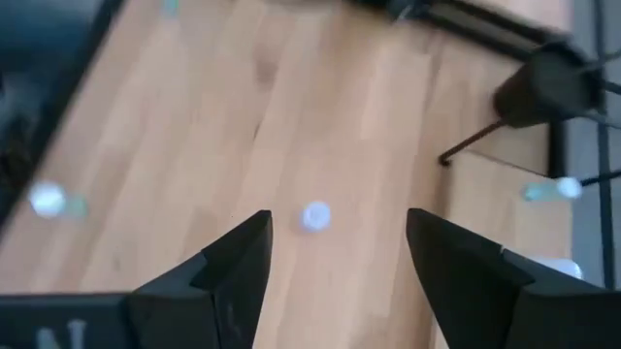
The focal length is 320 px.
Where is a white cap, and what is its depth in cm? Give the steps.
Pixel: (568, 184)
Opposite edges: (557, 188), (581, 188)
Size in the image = 581 - 557 = 24 px
Physical size ≈ 2.9 cm
Depth = focal length * physical size / size in the image = 320 * 2.9 / 24 = 38.7 cm
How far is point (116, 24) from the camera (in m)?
0.441
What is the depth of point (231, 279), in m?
0.068
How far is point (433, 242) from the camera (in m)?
0.087
